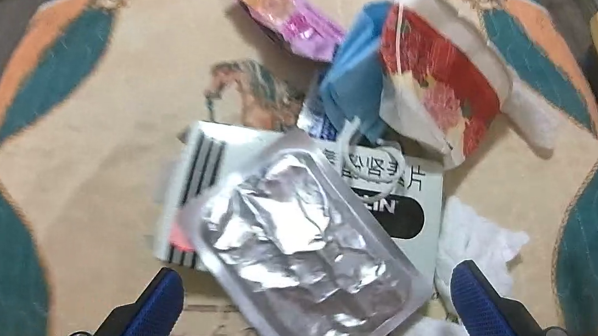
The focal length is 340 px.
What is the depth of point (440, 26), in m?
0.15
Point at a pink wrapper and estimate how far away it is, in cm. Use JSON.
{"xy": [285, 12], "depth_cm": 19.7}
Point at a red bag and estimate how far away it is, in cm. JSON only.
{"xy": [440, 86], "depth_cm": 16.2}
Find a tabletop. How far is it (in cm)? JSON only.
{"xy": [61, 152], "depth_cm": 17.1}
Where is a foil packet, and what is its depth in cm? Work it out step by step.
Pixel: (302, 251)
Edge pixels: (239, 310), (365, 207)
Size in pixels = sqrt((365 - 239)^2 + (310 - 207)^2) = 163 px
Real size ≈ 6.8 cm
Depth = focal length * real size / size in pixels = 340 * 6.8 / 163 = 14.2 cm
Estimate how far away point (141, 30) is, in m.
0.21
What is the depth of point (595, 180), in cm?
18.5
